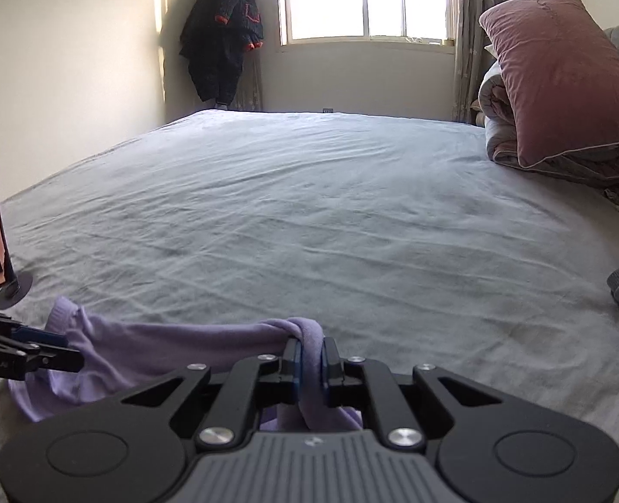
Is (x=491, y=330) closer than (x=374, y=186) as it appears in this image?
Yes

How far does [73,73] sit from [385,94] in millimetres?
2221

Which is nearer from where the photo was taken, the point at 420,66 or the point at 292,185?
the point at 292,185

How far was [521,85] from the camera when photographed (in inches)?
22.20

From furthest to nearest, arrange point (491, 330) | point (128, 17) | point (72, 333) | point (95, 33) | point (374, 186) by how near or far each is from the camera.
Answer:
point (128, 17)
point (95, 33)
point (374, 186)
point (491, 330)
point (72, 333)

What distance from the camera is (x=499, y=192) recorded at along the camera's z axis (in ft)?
1.824

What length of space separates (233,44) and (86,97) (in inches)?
46.75

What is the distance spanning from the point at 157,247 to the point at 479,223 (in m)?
0.483

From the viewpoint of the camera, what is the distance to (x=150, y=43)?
1846 mm

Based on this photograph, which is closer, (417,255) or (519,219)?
(417,255)

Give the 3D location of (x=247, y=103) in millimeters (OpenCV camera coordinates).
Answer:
(-533, -1292, 2558)

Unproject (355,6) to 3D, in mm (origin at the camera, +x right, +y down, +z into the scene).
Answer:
(371, -2011, 2051)

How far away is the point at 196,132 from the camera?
1254mm

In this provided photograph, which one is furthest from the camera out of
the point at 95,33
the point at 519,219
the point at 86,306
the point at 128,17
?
the point at 128,17

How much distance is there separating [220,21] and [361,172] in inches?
86.23

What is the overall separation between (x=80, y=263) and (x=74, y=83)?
1.830 metres

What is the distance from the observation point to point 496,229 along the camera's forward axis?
42.7cm

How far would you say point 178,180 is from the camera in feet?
2.258

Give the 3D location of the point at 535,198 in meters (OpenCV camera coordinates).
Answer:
(0.456, -0.113, 0.528)

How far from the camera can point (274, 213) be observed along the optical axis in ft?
1.646

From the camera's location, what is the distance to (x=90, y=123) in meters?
1.603

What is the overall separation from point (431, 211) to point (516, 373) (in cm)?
31.7

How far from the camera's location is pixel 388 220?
466 mm
